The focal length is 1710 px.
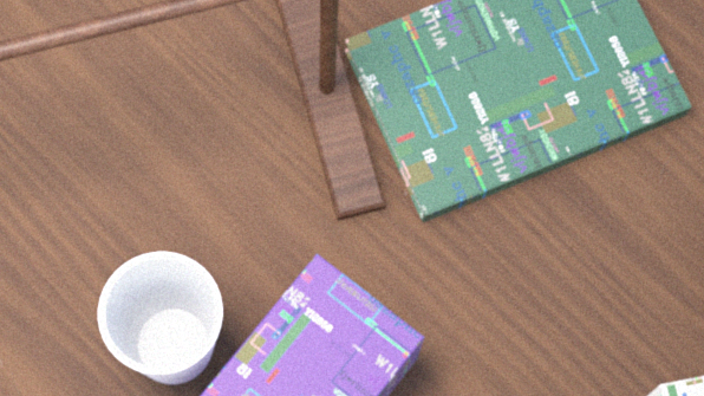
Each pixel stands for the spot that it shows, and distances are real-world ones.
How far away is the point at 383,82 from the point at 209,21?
0.12m

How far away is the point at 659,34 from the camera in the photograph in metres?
1.06

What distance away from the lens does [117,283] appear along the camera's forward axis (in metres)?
0.92

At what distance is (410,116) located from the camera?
102.0 centimetres

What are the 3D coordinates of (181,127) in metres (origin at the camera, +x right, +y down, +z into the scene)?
(-0.104, -0.043, 1.033)

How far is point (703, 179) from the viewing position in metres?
1.03

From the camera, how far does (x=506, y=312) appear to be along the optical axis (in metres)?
1.01

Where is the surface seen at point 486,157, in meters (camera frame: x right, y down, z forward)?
(0.079, -0.024, 1.014)

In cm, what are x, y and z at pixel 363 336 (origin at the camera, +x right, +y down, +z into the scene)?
(0.6, 7.5, 93.3)

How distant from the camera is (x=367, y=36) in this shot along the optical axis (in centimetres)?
103.3

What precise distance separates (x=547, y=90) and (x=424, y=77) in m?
0.07

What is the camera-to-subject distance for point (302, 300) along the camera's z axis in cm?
93.8

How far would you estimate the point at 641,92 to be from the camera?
3.371 ft

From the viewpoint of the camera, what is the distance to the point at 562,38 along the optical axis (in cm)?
103.6

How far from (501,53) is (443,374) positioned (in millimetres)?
196
